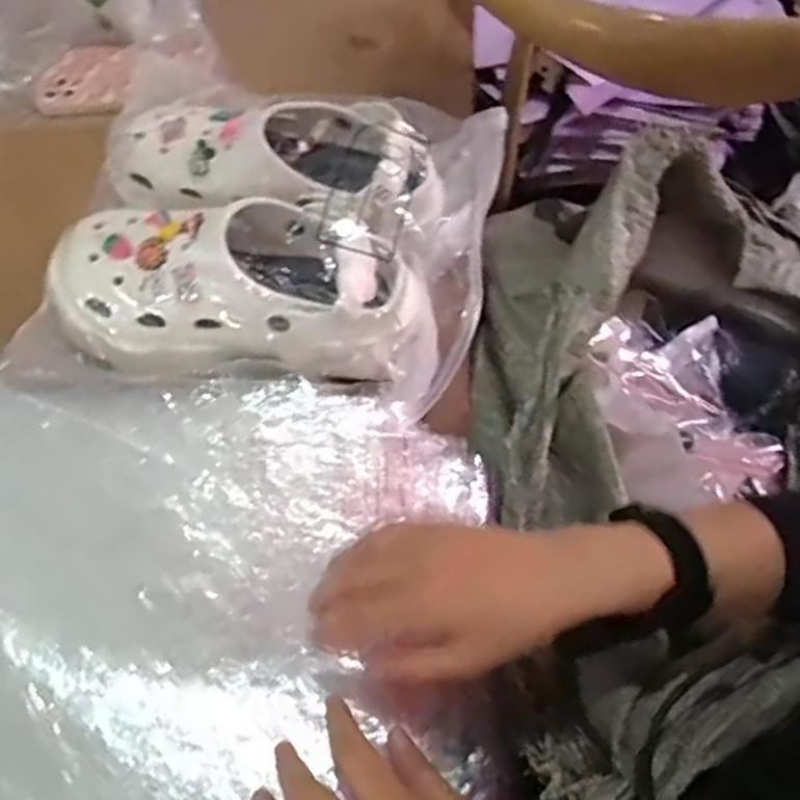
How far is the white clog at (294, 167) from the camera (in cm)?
55.1
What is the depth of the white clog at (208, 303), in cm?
50.7
